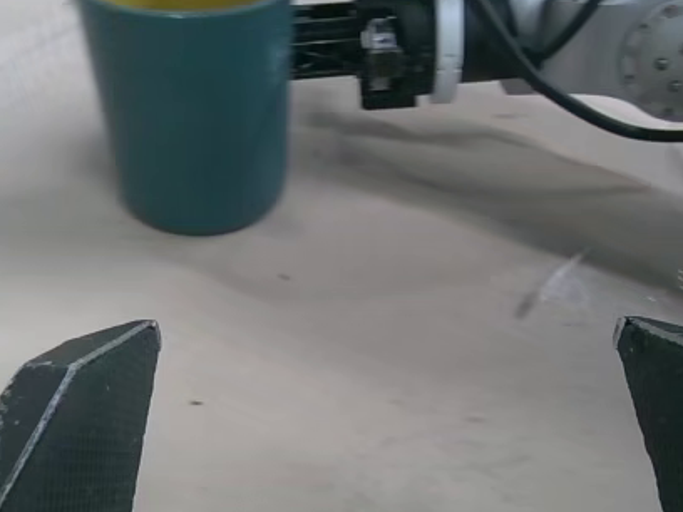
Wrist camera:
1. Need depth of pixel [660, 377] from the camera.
Around 3.5 inches.
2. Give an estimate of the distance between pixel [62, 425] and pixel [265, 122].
Around 8.1 inches.
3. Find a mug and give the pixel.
[190, 84]
